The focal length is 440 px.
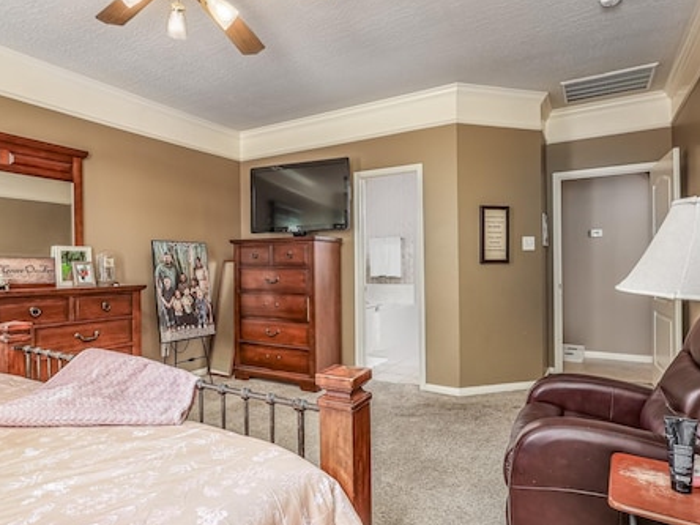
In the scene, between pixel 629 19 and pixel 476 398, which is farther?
pixel 476 398

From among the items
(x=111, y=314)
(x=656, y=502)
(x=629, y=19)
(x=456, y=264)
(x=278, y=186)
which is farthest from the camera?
(x=278, y=186)

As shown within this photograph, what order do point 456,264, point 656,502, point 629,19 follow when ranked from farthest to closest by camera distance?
point 456,264 → point 629,19 → point 656,502

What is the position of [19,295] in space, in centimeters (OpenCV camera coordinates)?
(-209, 21, 276)

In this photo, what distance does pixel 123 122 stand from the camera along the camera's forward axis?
3851mm

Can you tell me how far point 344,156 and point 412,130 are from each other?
0.74m

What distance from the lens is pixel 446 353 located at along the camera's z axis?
3901 millimetres

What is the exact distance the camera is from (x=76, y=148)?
3506 mm

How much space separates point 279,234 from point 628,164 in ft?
11.5

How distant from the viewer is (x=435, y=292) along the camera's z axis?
399cm

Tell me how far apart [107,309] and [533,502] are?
3.06 metres

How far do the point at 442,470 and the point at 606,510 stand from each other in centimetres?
112

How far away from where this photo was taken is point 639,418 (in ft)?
6.45

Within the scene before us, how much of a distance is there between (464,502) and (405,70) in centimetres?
301

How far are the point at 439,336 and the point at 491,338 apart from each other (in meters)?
0.47

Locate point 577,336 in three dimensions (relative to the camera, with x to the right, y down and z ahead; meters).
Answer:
(2.74, 0.89, 5.24)

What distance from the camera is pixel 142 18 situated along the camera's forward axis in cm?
272

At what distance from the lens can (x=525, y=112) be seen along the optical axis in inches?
157

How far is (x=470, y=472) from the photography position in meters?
2.42

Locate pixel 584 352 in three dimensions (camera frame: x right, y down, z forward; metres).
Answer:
(2.76, 1.06, 5.13)

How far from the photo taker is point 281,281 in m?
4.10

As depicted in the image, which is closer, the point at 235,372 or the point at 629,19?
the point at 629,19

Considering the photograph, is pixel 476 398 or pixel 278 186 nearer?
pixel 476 398
